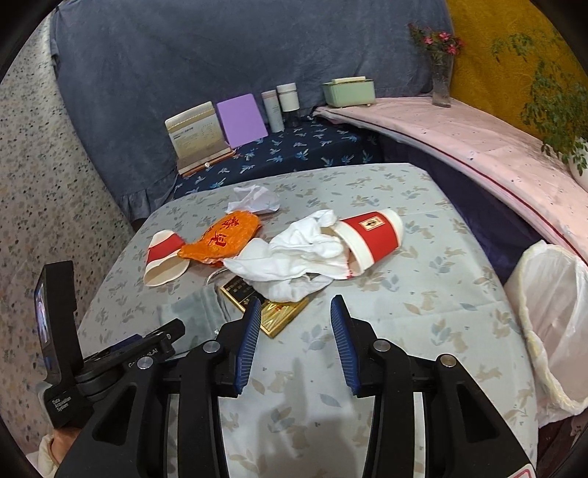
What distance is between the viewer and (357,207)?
0.337 metres

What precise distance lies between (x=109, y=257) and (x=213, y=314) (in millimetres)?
669

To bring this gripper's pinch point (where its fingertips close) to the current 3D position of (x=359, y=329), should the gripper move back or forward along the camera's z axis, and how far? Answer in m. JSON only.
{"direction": "back", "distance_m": 0.038}

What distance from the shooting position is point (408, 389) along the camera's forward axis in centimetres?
5.5

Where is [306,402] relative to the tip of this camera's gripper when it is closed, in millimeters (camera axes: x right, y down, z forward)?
(8, 95, 33)

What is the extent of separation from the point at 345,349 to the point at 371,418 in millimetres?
119

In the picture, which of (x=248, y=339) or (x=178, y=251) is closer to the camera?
(x=248, y=339)

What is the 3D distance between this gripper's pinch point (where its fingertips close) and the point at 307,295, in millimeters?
116

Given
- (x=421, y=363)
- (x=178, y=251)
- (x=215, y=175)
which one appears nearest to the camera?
(x=421, y=363)

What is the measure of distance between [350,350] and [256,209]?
31.2 centimetres

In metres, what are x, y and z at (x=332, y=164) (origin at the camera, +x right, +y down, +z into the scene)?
(0.121, -0.272, 0.707)

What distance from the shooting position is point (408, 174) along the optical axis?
0.392 metres

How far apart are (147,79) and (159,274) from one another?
2.689 ft

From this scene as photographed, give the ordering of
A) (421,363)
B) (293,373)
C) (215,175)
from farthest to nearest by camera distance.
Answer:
(215,175), (293,373), (421,363)

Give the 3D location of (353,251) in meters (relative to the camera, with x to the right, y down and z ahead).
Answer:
(0.056, 0.004, 0.218)

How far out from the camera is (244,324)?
0.095 m

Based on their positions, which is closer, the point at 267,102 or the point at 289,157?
the point at 289,157

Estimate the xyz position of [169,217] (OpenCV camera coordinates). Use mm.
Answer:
(-301, -73, 482)

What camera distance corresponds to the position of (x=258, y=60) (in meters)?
0.689

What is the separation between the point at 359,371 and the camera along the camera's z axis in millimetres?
69

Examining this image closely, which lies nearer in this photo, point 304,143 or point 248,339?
point 248,339

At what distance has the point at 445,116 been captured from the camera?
585 millimetres

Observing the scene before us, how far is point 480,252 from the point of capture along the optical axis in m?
0.225

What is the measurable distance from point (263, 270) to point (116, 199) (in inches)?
35.23

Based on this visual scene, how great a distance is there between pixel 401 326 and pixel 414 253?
3.95 inches

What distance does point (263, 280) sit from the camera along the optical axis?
221 millimetres

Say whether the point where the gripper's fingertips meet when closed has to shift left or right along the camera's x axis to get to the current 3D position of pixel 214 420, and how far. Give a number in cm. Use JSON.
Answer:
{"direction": "left", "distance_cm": 2.5}
